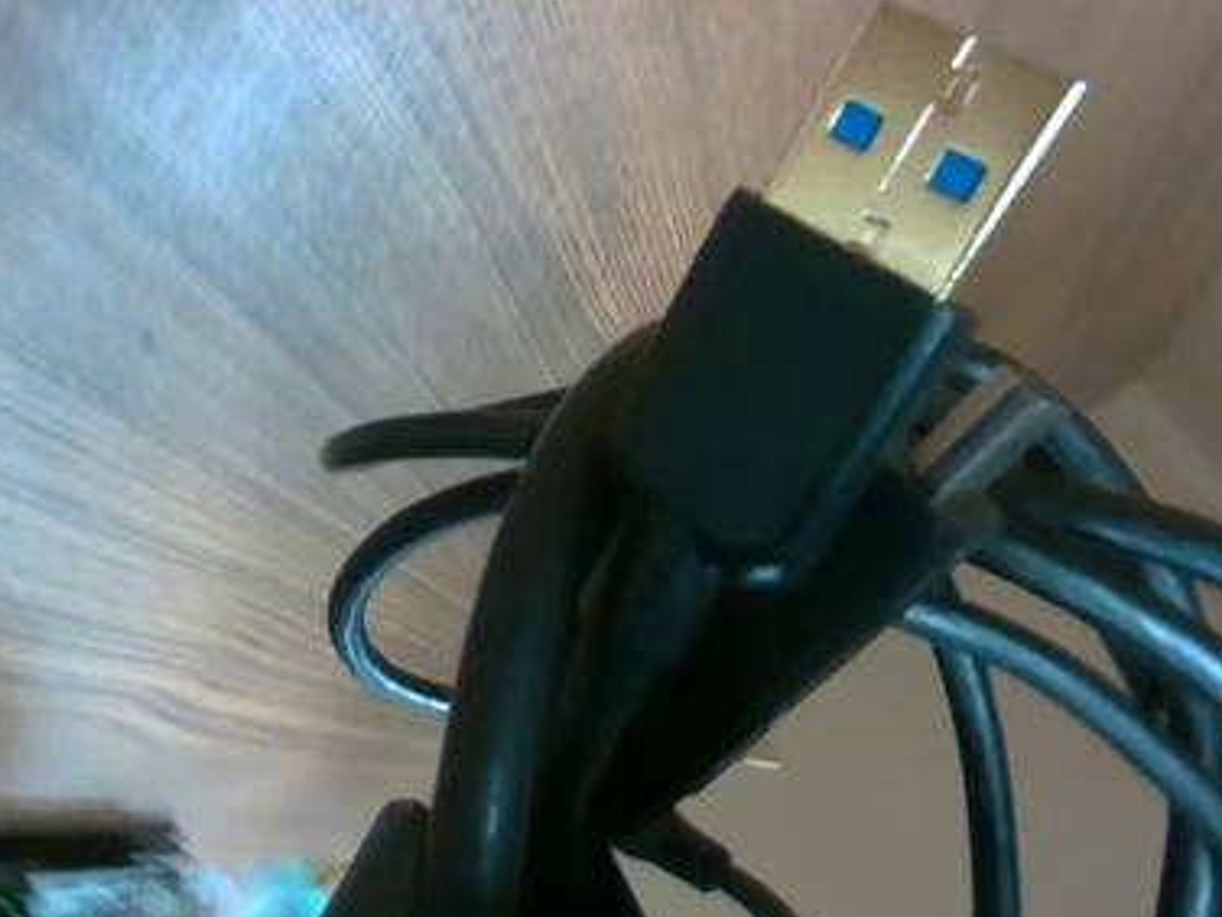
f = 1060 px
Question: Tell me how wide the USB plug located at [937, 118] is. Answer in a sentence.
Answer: The true width of the USB plug located at [937, 118] is 19 millimetres.

